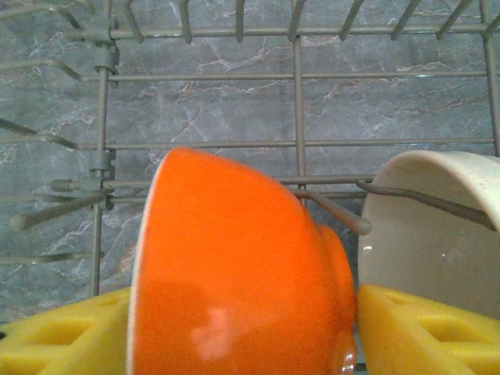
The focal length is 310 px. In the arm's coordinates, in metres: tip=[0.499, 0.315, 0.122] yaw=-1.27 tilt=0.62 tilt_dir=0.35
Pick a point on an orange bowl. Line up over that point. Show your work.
Orange bowl: at (234, 273)
Where the gripper would land: (254, 299)
Offset right in the image ≈ -0.004 m
Offset up in the image ≈ 0.012 m
Image right, in the arm's axes = (cos(yaw), sin(yaw)) = (cos(-1.27), sin(-1.27)) = (0.296, -0.955)
Image up, in the arm's axes = (-sin(yaw), cos(yaw)) = (0.955, 0.296)
Move = offset right × image right + offset up × image up = -0.004 × (0.296, -0.955) + 0.012 × (0.955, 0.296) = (0.010, 0.007) m
Target = tip + move = (0.499, 0.315) + (0.010, 0.007) = (0.509, 0.322) m
Length of the move = √(0.010² + 0.007²) = 0.012 m
Lined up before the move (within 0.02 m)? 0.012 < 0.02, so yes
